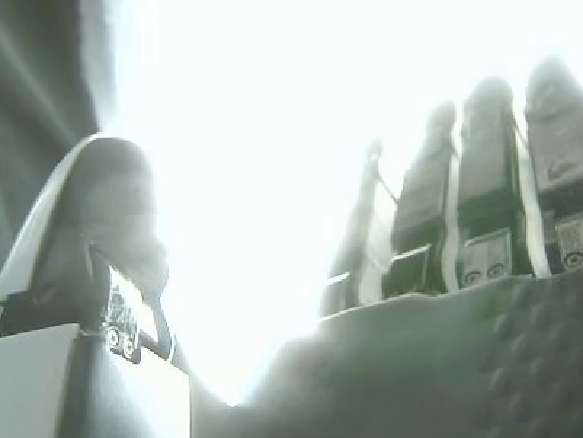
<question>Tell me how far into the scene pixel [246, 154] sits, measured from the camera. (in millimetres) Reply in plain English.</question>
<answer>Pixel [246, 154] has a depth from the camera of 515 mm.</answer>
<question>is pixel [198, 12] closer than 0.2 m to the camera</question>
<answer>no</answer>
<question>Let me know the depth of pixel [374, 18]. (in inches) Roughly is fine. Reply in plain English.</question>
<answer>The distance between the lens and pixel [374, 18] is 15 in.</answer>
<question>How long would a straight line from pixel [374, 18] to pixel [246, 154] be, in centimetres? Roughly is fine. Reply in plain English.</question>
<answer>The distance separating pixel [374, 18] and pixel [246, 154] is roughly 20 cm.</answer>
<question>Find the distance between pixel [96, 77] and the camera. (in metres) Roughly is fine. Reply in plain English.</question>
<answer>Pixel [96, 77] is at a depth of 0.58 m.</answer>
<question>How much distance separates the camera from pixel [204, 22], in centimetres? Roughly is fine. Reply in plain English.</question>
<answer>Pixel [204, 22] lies at roughly 47 cm from the camera.</answer>
